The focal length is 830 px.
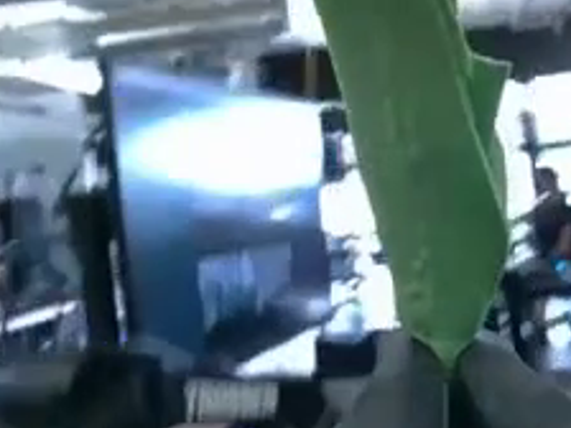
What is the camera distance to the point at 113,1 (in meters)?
4.05

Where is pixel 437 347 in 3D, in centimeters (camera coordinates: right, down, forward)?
(1.8, 1.6, 9.5)

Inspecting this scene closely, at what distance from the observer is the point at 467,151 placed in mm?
98

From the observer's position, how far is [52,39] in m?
4.17

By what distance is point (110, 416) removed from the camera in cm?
47.5

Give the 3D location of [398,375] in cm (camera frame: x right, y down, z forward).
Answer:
(1.2, 1.8, 8.8)

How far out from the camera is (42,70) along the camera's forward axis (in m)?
4.27

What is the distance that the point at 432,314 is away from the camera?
99 mm

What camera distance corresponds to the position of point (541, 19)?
373.5cm

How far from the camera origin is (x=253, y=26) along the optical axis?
4031mm

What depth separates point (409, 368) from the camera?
0.294ft
